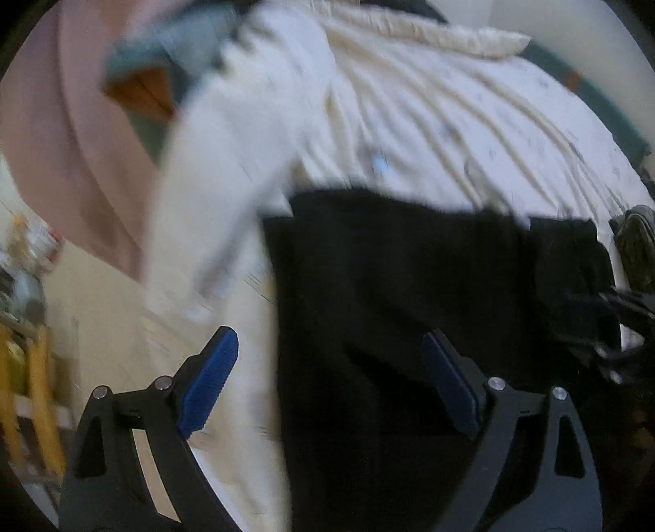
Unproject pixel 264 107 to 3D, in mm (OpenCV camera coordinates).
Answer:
(-65, -160, 215)

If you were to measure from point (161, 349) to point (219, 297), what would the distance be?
3.23 inches

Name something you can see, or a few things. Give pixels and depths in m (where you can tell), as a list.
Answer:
- black pants [409, 266]
- olive bag [639, 246]
- cream printed bed sheet [450, 123]: 0.321 m

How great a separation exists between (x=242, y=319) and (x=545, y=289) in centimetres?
25.6

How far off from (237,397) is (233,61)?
329 millimetres

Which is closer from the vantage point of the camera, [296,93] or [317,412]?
[317,412]

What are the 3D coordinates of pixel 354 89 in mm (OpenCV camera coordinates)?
(41, -279, 331)

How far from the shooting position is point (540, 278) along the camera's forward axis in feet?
0.542

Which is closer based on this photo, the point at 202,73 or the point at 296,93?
the point at 202,73

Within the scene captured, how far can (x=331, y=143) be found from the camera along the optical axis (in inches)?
10.61

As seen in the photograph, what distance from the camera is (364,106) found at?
0.310 metres

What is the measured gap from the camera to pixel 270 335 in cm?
17.9

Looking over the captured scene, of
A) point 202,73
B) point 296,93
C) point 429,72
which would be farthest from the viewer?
point 429,72

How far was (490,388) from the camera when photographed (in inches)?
2.43

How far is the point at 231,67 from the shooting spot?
191 mm

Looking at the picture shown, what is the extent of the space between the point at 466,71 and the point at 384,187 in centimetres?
57.4

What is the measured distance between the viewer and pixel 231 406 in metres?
0.162

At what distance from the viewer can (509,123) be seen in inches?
13.63
